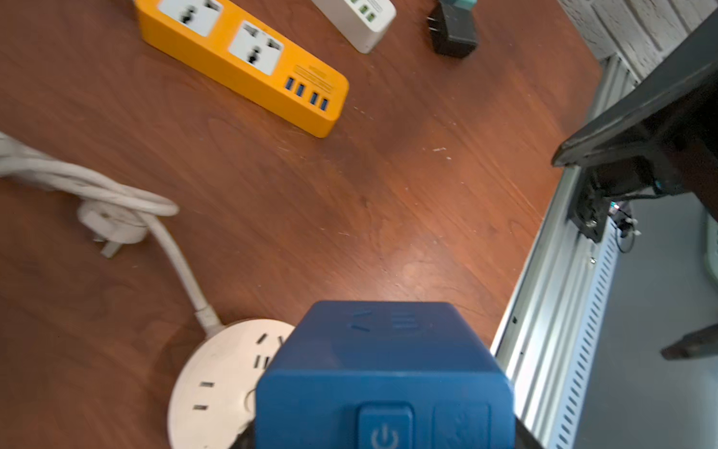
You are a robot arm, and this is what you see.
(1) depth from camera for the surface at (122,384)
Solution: About 22.1 cm from the camera.
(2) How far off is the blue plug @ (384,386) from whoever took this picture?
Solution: Its depth is about 6.3 cm.
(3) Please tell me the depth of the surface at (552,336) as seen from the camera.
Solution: It's about 37.3 cm away.
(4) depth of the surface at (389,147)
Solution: 34.0 cm, roughly.
